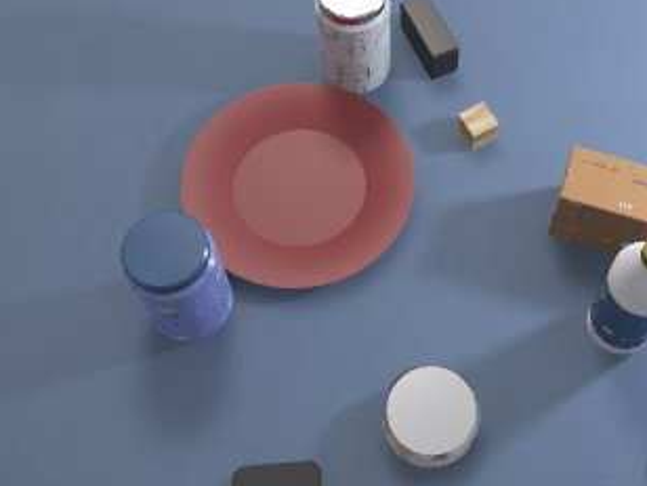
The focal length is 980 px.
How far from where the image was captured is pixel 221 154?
99.6cm

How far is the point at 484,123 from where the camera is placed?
0.97 metres

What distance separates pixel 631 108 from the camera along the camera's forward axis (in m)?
1.00

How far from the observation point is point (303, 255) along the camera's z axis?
37.29 inches

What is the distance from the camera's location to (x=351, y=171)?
987mm

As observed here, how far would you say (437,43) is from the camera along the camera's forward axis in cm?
99.8

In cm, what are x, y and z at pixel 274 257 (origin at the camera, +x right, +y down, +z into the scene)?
(-4.6, 1.3, 94.6)

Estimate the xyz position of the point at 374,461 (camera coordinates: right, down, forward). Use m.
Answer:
(0.046, 0.190, 0.871)

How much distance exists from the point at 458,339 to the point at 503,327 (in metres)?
0.04

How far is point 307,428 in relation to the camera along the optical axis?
0.89 metres

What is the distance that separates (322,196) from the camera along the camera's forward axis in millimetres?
977

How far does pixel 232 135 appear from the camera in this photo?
3.292 ft

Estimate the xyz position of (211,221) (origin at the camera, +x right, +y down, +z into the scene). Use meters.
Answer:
(-0.107, -0.021, 0.963)
